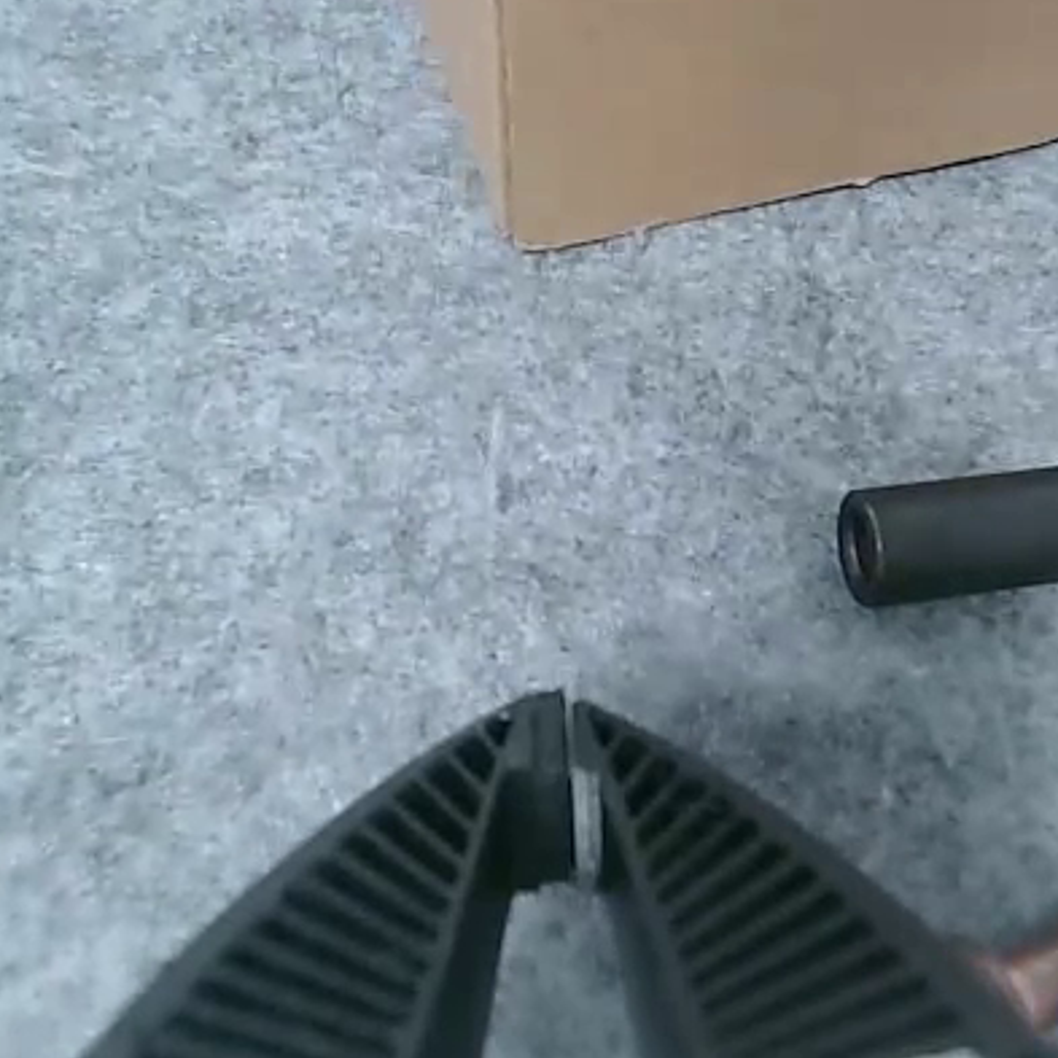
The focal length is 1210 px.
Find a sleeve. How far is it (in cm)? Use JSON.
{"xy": [965, 534], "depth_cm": 17.8}
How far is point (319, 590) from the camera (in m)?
0.184
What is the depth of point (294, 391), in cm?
19.9
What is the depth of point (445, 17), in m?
0.206
